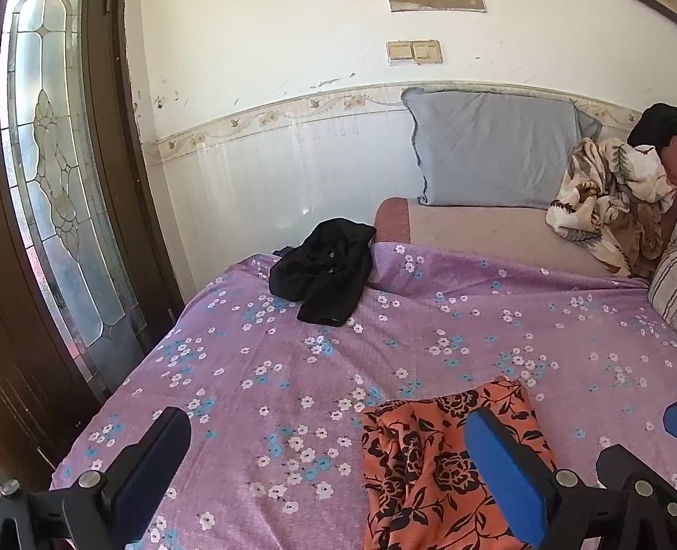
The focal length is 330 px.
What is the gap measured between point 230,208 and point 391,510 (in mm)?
1147

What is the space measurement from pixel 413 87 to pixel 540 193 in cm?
50.0

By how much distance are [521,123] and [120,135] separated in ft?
4.411

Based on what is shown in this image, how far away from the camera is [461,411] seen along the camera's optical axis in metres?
0.405

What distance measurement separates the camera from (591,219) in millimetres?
675

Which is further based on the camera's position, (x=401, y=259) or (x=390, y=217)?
(x=390, y=217)

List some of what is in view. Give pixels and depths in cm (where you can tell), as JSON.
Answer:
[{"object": "purple flowered bedsheet", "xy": [273, 375], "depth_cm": 58.3}, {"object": "crumpled black garment", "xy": [326, 275], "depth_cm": 79.6}, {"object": "grey pillow", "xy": [495, 147], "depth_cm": 82.5}, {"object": "crumpled floral blanket", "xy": [612, 196]}]

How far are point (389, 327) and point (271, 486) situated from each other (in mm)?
426

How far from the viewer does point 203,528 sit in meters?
0.287

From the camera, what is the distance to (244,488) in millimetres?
347

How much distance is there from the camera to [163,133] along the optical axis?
42.84 inches

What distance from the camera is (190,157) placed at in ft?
3.680

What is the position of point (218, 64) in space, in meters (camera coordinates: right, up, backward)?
(-0.426, 0.797, -0.962)

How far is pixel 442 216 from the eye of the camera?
2.824 ft

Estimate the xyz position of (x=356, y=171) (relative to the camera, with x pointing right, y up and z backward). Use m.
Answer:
(0.060, 0.347, -1.049)

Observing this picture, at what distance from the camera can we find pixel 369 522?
10.61 inches

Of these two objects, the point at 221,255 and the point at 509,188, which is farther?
the point at 221,255

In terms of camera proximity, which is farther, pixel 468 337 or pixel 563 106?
pixel 563 106
